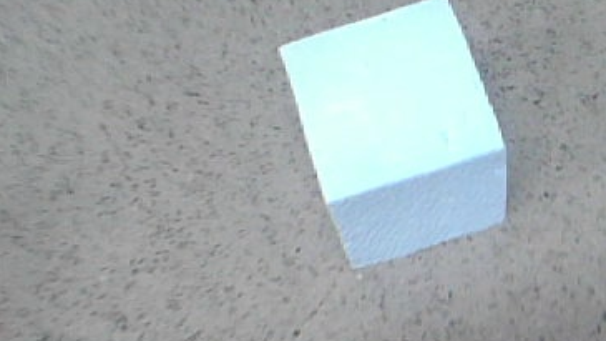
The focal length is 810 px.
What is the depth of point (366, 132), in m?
0.255
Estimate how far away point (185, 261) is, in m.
0.311
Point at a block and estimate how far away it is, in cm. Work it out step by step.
Position in the image: (400, 128)
Endpoints: (366, 20), (437, 244)
Span in pixels = √((437 − 366)² + (244 − 20)²) = 235 px
True span ≈ 8.1 cm
Depth = focal length × true span ÷ span in pixels = 810 × 8.1 ÷ 235 = 27.9 cm
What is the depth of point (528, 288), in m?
0.295
